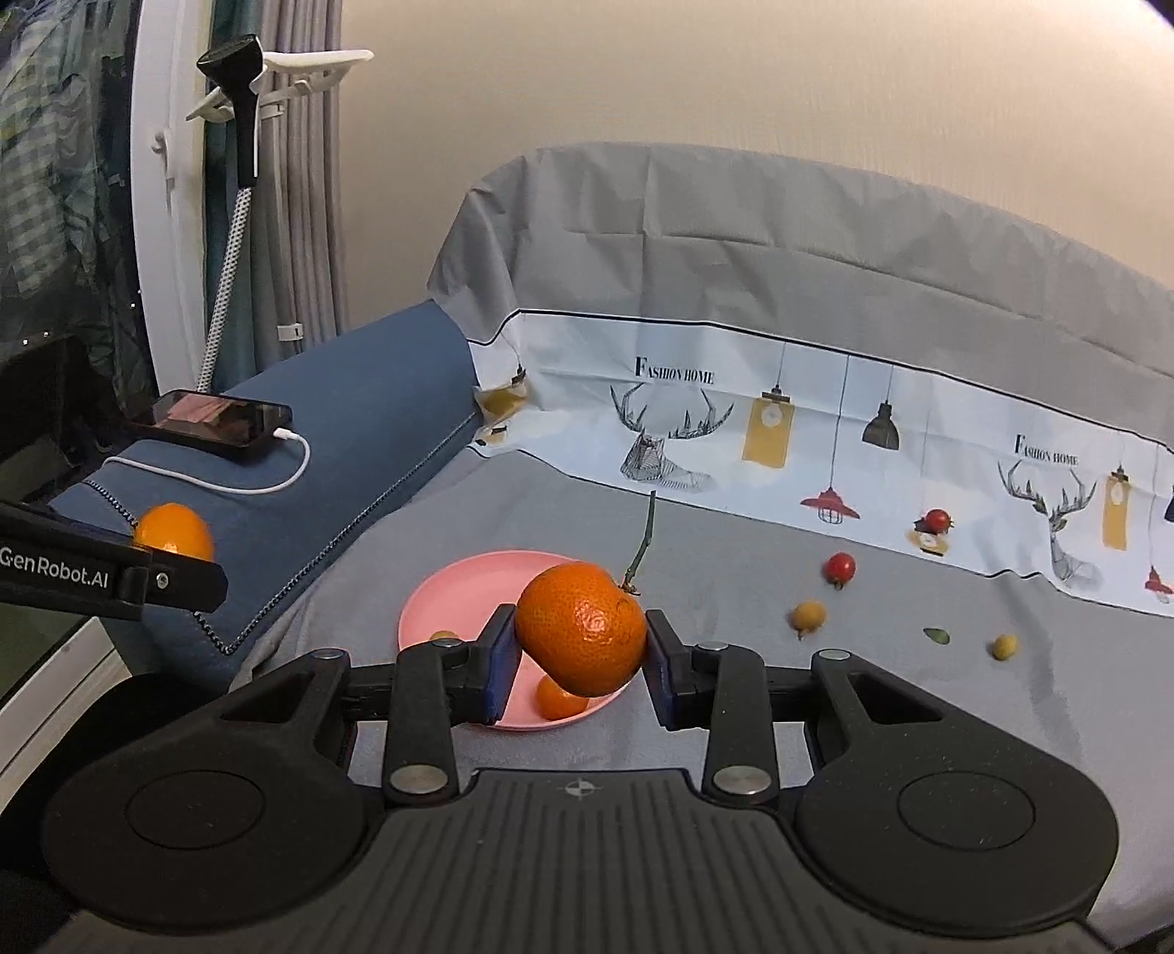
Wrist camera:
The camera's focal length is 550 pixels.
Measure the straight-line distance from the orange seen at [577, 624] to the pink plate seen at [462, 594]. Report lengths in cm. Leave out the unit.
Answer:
37.6
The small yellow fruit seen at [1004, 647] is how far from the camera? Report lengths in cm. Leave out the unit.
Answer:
41.7
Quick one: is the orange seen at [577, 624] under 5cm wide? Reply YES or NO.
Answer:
YES.
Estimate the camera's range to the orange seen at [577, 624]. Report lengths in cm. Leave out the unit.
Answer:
12.3
